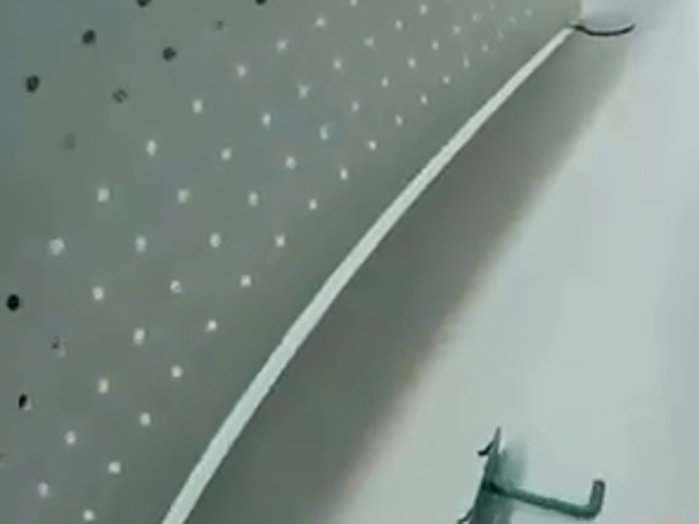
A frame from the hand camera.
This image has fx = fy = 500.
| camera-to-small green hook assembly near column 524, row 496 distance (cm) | 14.9 |
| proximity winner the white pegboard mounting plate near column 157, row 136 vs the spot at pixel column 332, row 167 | white pegboard mounting plate near column 157, row 136 |
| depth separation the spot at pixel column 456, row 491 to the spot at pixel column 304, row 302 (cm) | 9.5 |
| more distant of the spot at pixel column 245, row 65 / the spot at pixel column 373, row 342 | spot at pixel column 373, row 342 |
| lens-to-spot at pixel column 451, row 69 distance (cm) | 30.9 |
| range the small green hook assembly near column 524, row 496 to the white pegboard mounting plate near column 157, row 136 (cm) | 19.1 |
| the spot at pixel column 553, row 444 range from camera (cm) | 16.2 |
